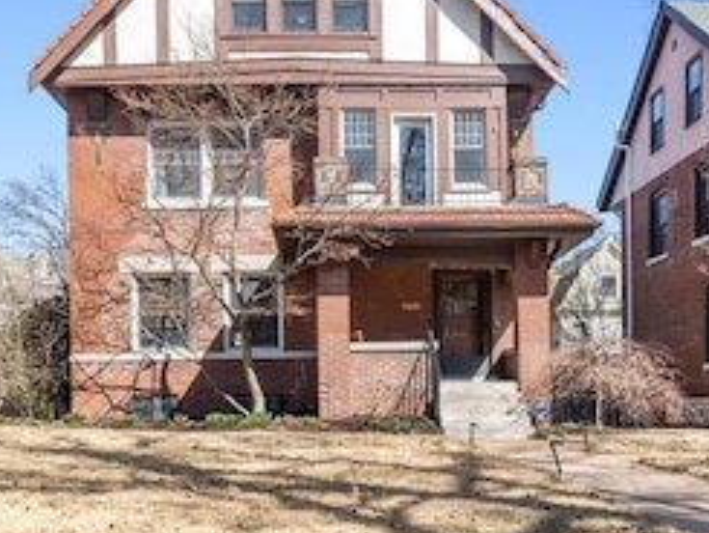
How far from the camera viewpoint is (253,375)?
1693 centimetres

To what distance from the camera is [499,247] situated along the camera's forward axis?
17.4 m

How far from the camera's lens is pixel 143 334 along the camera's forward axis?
1849cm

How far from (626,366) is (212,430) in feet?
24.8

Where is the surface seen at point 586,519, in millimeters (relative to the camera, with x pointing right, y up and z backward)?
(1589, -1739, -6643)

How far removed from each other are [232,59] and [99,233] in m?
4.06

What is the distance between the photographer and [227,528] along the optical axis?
6.27 m

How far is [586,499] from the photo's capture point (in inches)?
295

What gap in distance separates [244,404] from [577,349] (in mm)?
6184

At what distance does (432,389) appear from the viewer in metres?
16.8

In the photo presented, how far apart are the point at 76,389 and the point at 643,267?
15140mm

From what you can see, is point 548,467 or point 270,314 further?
point 270,314

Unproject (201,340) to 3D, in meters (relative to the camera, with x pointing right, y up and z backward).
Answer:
(-2.84, -1.40, -18.44)

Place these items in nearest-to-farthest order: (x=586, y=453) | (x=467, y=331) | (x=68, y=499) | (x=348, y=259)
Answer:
1. (x=68, y=499)
2. (x=586, y=453)
3. (x=348, y=259)
4. (x=467, y=331)

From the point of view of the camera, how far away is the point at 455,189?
61.5 feet

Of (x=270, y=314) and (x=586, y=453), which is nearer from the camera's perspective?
(x=586, y=453)

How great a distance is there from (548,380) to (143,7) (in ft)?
33.2

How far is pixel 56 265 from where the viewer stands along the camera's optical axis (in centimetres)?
2141

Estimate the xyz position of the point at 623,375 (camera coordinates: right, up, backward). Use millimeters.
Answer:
(4671, -1897, -16997)

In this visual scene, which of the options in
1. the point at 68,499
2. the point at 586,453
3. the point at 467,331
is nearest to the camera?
the point at 68,499

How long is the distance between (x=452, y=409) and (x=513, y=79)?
22.3 feet

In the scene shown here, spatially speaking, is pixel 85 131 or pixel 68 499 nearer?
pixel 68 499

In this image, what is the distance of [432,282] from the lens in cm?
1929
